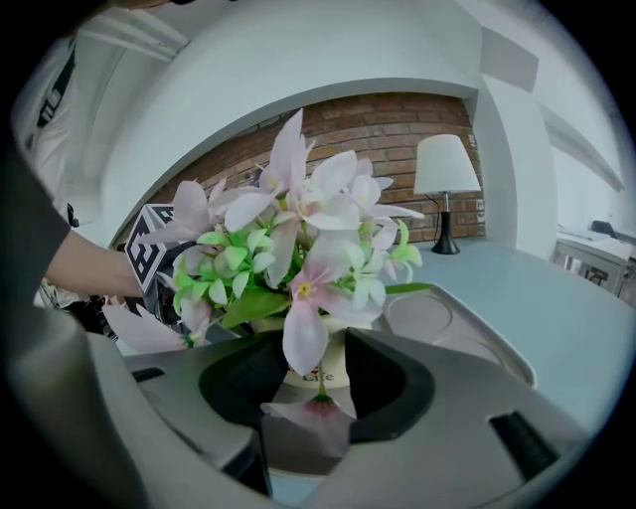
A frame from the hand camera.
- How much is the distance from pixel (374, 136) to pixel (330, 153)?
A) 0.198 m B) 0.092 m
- A)
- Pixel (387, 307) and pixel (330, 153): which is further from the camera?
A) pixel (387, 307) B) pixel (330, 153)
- B)
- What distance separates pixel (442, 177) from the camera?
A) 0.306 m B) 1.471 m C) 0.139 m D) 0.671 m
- A)
